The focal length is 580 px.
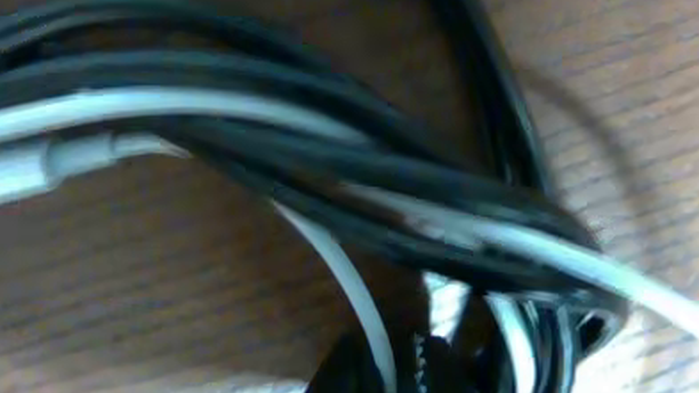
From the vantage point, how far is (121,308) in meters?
0.097

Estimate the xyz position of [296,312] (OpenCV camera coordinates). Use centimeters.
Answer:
(-0.9, 1.9, 9.8)

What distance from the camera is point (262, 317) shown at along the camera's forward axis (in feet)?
0.322

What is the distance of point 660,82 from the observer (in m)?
0.087

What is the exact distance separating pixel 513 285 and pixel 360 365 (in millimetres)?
26

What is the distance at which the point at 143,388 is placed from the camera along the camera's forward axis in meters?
0.102

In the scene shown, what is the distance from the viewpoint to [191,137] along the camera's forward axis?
77 mm

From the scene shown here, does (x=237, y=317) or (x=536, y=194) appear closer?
(x=536, y=194)

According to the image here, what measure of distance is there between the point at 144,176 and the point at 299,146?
0.029m

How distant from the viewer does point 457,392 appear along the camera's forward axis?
2.92 inches

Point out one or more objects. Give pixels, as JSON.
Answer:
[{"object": "black strands", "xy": [264, 41]}, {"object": "white cord", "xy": [673, 310]}]

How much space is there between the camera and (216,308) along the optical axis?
0.097 metres

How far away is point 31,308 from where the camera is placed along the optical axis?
9.7cm

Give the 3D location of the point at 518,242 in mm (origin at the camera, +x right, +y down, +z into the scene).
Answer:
(22, 6, 75)

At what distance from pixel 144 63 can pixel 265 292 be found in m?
0.041

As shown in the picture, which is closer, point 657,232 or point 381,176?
point 381,176

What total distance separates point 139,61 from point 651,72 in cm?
7.5
